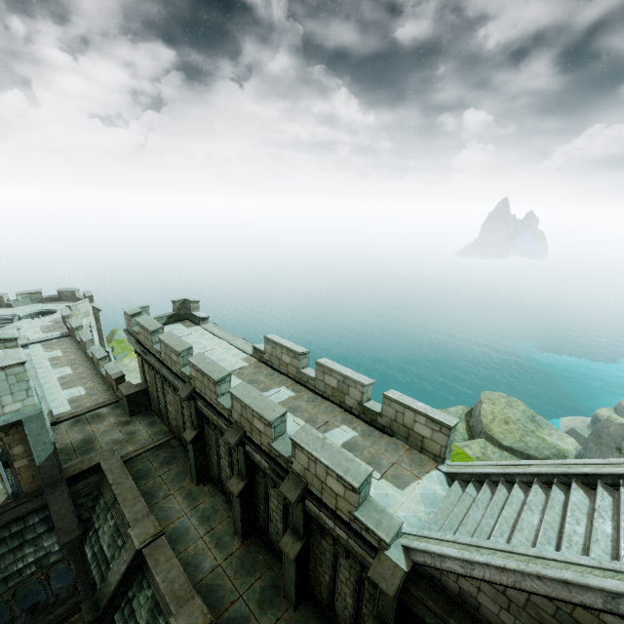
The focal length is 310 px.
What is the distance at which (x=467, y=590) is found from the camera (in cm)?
571

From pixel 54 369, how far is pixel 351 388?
23.7 m

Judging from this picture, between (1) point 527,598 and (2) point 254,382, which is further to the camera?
(2) point 254,382

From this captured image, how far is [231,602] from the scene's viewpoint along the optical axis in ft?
32.1

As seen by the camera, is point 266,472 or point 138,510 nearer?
point 266,472

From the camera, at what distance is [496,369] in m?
67.9

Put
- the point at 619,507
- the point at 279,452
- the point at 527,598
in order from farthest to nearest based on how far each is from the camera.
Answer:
the point at 279,452
the point at 619,507
the point at 527,598

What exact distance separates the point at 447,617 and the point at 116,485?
12.8 m

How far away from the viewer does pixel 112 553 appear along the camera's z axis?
1177cm

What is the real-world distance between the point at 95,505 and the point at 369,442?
12556 mm

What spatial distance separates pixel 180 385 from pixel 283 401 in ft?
15.8

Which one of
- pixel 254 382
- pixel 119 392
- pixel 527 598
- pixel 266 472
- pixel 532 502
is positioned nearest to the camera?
pixel 527 598

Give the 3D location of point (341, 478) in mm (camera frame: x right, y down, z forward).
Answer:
(680, 3803, 7137)

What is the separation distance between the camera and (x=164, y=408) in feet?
55.1

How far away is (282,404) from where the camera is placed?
11.8 m

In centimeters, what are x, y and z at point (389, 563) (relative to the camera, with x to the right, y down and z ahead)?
(162, 525, 652)

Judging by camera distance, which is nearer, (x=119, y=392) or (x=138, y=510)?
(x=138, y=510)

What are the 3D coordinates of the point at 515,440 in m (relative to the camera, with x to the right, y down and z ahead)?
(10.18, 6.42, 15.62)

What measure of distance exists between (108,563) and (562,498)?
14.9 metres

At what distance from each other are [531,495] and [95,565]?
15197mm

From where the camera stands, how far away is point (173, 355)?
13.4 metres

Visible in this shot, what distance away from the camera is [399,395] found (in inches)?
401

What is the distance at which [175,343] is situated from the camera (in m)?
13.4
